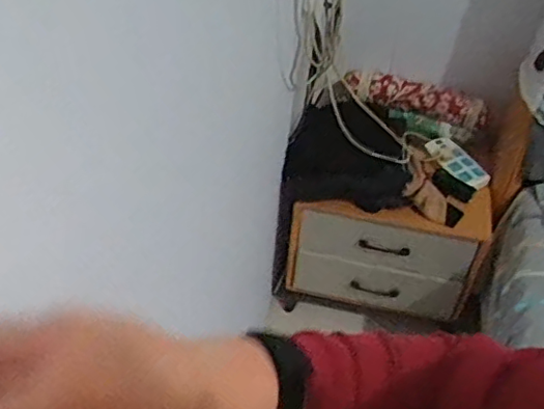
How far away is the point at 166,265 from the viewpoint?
1676 millimetres

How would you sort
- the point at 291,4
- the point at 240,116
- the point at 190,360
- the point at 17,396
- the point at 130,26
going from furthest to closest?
the point at 240,116, the point at 130,26, the point at 291,4, the point at 190,360, the point at 17,396

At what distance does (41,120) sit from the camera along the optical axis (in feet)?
4.607

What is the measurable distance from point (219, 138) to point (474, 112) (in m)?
0.619

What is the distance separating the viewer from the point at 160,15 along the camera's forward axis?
4.034 feet

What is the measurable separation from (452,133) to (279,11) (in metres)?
0.656

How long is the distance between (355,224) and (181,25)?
0.604 metres

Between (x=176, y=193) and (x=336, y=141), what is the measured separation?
1.397 feet

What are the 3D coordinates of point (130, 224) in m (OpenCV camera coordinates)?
(-0.362, 0.052, 1.605)

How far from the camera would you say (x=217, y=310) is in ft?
5.809

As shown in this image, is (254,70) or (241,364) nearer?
(241,364)

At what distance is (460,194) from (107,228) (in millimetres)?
880

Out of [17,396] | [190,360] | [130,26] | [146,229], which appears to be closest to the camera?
[17,396]

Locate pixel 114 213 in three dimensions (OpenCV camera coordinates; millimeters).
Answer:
(-396, 22, 1584)

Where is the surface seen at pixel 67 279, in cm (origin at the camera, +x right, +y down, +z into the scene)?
(-53.3, 19.6, 164.8)

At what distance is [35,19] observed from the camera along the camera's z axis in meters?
1.253

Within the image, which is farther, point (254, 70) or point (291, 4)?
point (254, 70)

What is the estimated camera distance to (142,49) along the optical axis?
1.284 metres

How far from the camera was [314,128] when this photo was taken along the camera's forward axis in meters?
1.421

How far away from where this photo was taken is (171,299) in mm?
1718

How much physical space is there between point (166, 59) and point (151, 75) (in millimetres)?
58

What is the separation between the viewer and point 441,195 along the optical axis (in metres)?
1.424

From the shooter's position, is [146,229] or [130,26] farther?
[146,229]
